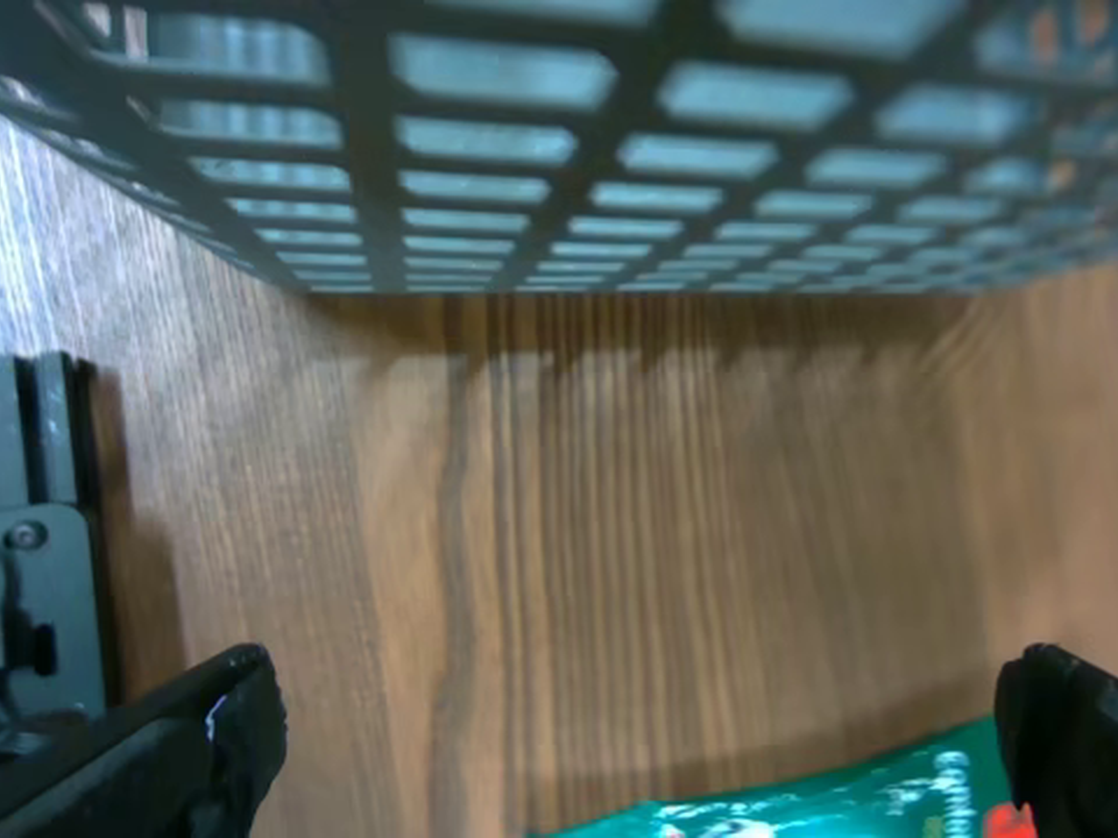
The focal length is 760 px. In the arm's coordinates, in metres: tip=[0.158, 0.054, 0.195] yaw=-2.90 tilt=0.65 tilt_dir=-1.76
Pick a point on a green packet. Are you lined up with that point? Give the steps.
Green packet: pixel (930, 792)
Going straight down, the gripper lands at: (479, 567)
Offset right in the picture ≈ 0.193 m
Offset up in the picture ≈ -0.097 m
Picture right, in the arm's axes = (cos(yaw), sin(yaw)) = (cos(-2.90), sin(-2.90)) = (-0.971, -0.239)
Picture up, in the arm's axes = (-sin(yaw), cos(yaw)) = (0.239, -0.971)
Move = offset right × picture right + offset up × picture up = 0.193 × (-0.971, -0.239) + (-0.097) × (0.239, -0.971) = (-0.211, 0.048) m
Goal = tip + move = (0.158, 0.054) + (-0.211, 0.048) = (-0.053, 0.102) m
Distance to move = √((-0.211)² + 0.048²) = 0.216 m
Lined up (within 0.02 m)? 0.216 ≥ 0.02, so no
